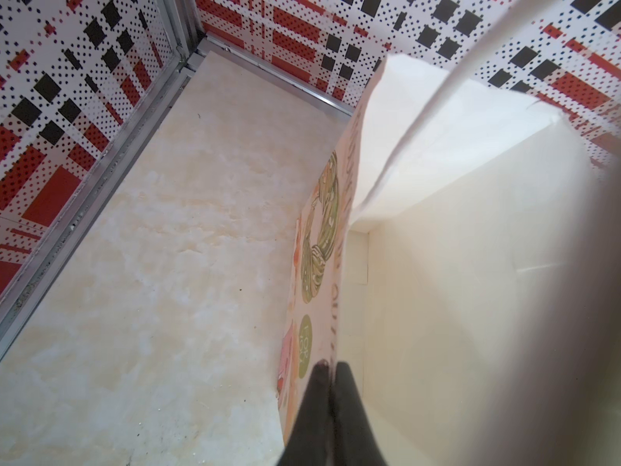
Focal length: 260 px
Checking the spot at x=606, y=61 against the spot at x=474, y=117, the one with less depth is the spot at x=474, y=117.
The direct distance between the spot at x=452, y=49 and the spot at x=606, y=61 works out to 16.1 centimetres.
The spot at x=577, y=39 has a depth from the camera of 25.4 centimetres.
